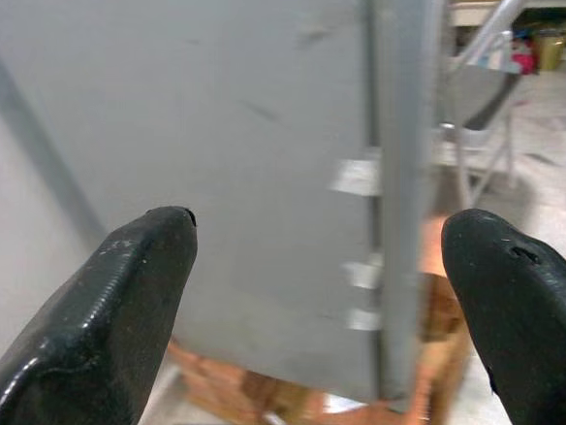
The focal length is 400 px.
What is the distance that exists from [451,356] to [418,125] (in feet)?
2.407

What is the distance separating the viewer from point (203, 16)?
0.273 m

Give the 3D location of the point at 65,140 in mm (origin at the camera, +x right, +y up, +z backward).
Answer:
(-238, 79, -438)

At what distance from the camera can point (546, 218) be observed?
1.153 metres

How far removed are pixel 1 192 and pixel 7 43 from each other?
0.225 meters

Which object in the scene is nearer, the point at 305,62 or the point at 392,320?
the point at 305,62

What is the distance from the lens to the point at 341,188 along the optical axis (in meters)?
0.323

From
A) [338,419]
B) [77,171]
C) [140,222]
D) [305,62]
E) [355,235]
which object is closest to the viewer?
[140,222]

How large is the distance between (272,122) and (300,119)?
0.025 meters

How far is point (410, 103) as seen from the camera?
0.256m

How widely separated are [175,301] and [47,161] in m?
0.472

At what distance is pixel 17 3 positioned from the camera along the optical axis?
0.335m

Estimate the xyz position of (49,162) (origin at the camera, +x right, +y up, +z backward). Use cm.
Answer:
(-27.8, 6.0, -47.9)

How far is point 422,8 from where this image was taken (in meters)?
0.218

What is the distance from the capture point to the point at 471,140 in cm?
84.2

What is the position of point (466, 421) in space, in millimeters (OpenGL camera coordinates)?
(362, -412, -768)

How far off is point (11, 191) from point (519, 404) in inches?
24.11

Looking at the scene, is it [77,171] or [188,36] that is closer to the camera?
[188,36]

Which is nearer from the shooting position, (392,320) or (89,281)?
(89,281)

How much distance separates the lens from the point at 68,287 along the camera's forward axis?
66 mm

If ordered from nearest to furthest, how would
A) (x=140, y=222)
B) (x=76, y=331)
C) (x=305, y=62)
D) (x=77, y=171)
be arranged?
1. (x=76, y=331)
2. (x=140, y=222)
3. (x=305, y=62)
4. (x=77, y=171)

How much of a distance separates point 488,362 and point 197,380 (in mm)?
832

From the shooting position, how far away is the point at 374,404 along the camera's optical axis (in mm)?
565
